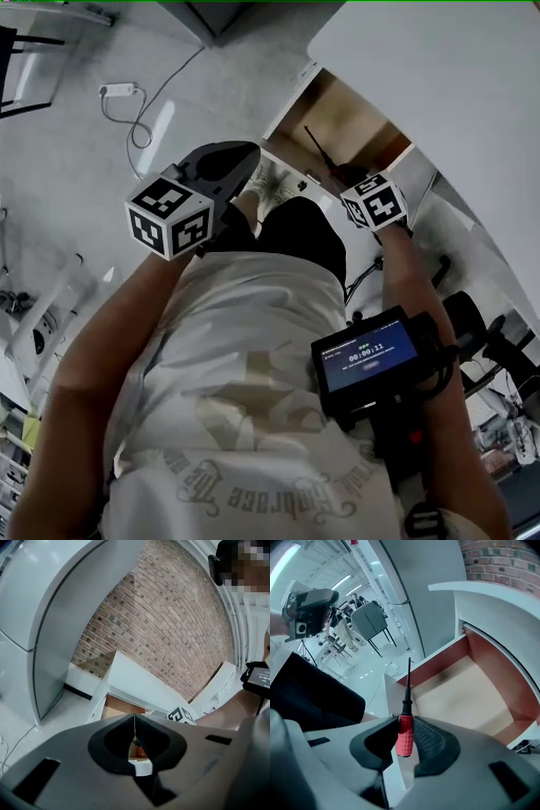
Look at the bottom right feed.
> More than 20 centimeters between the camera and the screwdriver at <404, 736>? True or false?
false
> What distance separates the open drawer at <467, 693> from the camera? Reply in plain English.
The range from the camera to the open drawer at <467, 693> is 22.1 centimeters.
> is the spot at <410, 627> further away than 30 centimeters from cam
True or false?
true
> What is the distance between the camera and the spot at <441, 695>? Reply in plain English.
The camera is separated from the spot at <441, 695> by 27.0 centimeters.
> Tell me how far into the scene the spot at <364, 656> sits, measured from the camera. Reply in plain English.
The depth of the spot at <364, 656> is 175.3 centimeters.
> checking depth order, the spot at <478, 676> or the spot at <420, 605> nearer the camera? Reply in plain English.
Checking the spot at <478, 676> against the spot at <420, 605>, the one with less depth is the spot at <478, 676>.
